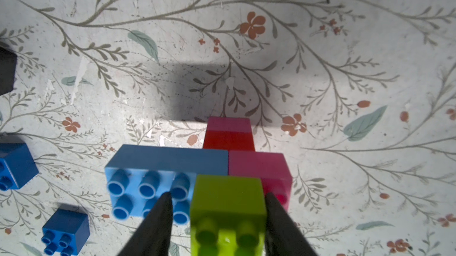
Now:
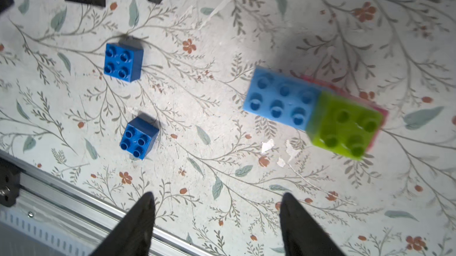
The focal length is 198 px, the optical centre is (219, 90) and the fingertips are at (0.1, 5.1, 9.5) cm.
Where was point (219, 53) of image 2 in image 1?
[108, 122]
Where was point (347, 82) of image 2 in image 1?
[264, 111]
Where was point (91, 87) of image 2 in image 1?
out of view
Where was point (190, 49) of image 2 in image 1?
[75, 128]
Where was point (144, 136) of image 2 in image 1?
[65, 235]
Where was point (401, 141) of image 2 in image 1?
[349, 155]
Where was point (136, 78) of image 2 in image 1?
[33, 174]
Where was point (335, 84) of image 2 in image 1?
[250, 118]
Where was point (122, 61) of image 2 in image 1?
out of view
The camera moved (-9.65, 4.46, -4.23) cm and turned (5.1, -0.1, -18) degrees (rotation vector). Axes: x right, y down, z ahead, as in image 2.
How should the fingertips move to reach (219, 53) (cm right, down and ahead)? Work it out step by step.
Same point in image 1: (108, 122)
Lens distortion: small
Without the rotation = (108, 122) rotated by (-5.1, 0.1, 18) degrees = (100, 104)
Shift in x = 100 − 219 = -119 px
Pixels from centre = 100 − 219 = -119 px
Depth = (focal length × move right − pixels from centre × move ahead) / shift = (198 × (-9.65) − (-119) × (-4.23)) / (-119) = (-1910.7 − 503.37) / (-119) = -2414.07 / (-119) = 20.3 cm
Right of the camera ≈ 0.0 cm
Down from the camera ≈ -3.5 cm
Offset = (right, down, depth) − fingertips = (0.0, -3.5, 20.3) − (0.1, 5.1, 9.5) = (-0.1, -8.6, 10.8) cm
Between the fingers? no
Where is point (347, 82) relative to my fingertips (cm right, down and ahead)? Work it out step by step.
Same point in image 1: (264, 111)
Lens distortion: small
Without the rotation = (264, 111) rotated by (-5.1, 0.1, 18) degrees = (253, 142)
Shift in x = 253 − 347 = -94 px
Pixels from centre = 253 − 219 = 34 px
Depth = (focal length × move right − pixels from centre × move ahead) / shift = (198 × (-9.65) − 34 × (-4.23)) / (-94) = (-1910.7 − (-143.82)) / (-94) = -1766.88 / (-94) = 18.8 cm
Right of the camera = (x − centre x) × depth / focal length = (347 − 219) × 18.8 / 198 = 12.2 cm
Down from the camera = (y − centre y) × depth / focal length = (82 − 90) × 18.8 / 198 = -0.8 cm
Offset = (right, down, depth) − fingertips = (12.2, -0.8, 18.8) − (0.1, 5.1, 9.5) = (12.1, -5.9, 9.3) cm
Between the fingers? no
